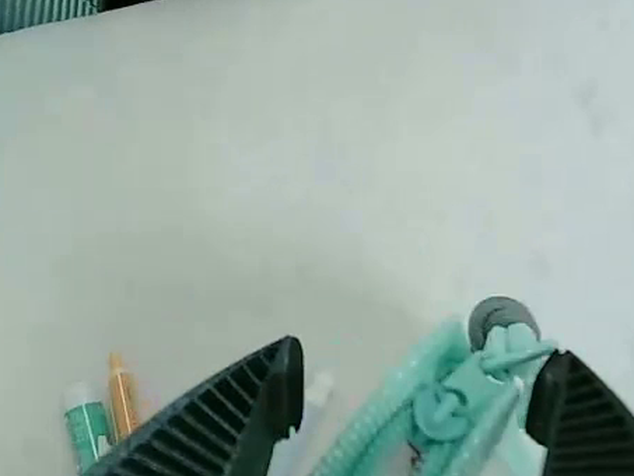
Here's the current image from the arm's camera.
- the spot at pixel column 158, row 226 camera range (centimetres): 36
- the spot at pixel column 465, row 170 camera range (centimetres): 32
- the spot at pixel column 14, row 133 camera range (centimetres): 40
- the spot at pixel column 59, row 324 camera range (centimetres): 36
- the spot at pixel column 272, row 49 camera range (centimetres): 37
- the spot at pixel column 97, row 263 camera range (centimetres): 37
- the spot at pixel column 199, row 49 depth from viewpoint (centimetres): 38
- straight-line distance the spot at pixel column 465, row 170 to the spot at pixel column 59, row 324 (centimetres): 24
